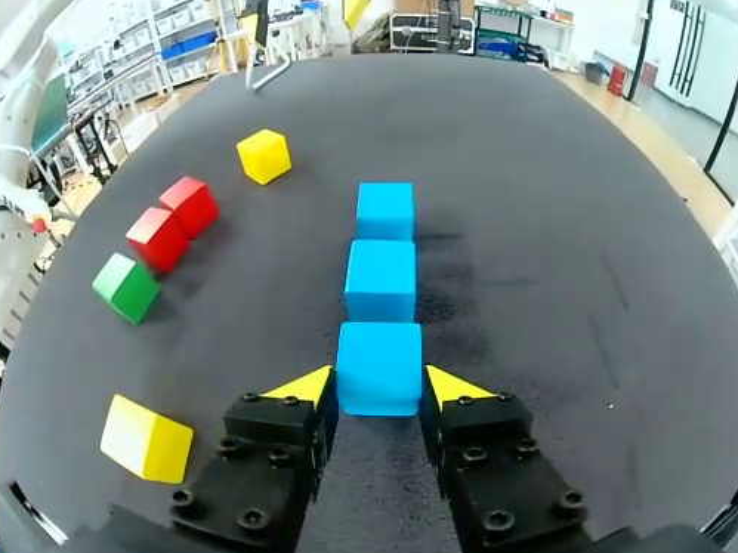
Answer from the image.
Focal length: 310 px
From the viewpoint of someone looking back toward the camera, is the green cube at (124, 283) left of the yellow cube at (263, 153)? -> no
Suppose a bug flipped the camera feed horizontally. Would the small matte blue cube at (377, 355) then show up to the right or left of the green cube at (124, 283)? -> left
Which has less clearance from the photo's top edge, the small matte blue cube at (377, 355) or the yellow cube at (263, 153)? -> the yellow cube
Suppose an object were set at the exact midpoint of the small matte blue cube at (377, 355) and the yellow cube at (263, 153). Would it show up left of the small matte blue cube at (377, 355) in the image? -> yes
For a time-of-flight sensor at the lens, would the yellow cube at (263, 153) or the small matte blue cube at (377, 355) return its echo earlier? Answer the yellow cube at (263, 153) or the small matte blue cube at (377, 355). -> the small matte blue cube
